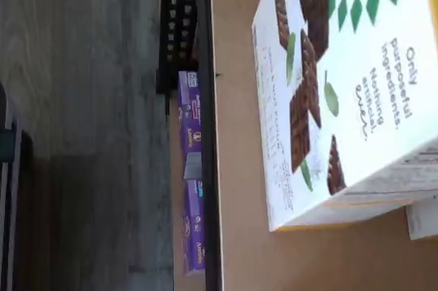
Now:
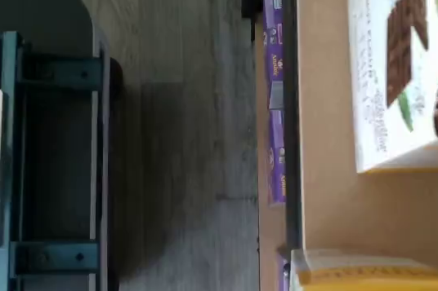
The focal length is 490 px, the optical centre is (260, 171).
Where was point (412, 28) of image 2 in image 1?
[308, 110]
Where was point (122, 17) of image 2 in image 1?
[34, 90]
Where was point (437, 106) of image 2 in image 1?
[329, 170]
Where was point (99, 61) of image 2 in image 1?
[11, 134]
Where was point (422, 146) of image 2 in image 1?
[320, 203]
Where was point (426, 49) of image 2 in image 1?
[319, 127]
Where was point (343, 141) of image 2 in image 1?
[257, 204]
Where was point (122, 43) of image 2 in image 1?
[32, 115]
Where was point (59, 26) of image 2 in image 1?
out of view
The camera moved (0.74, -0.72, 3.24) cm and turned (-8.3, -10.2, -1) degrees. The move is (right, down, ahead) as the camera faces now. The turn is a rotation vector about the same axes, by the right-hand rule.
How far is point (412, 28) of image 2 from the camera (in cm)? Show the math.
Same point in image 1: (308, 110)
Lens distortion: small
Corrected for the turn = (308, 110) rotated by (8.3, 10.2, 1) degrees = (403, 34)
Parallax in x = 403 - 412 = -9 px, too small to triangulate
Depth by eye ≈ 17.0 cm
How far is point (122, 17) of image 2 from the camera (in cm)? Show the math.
Same point in image 1: (34, 90)
Lens distortion: small
Corrected for the turn = (34, 90) rotated by (8.3, 10.2, 1) degrees = (129, 19)
Parallax in x = 129 - 122 = 7 px, too small to triangulate
Depth by eye ≈ 101.7 cm
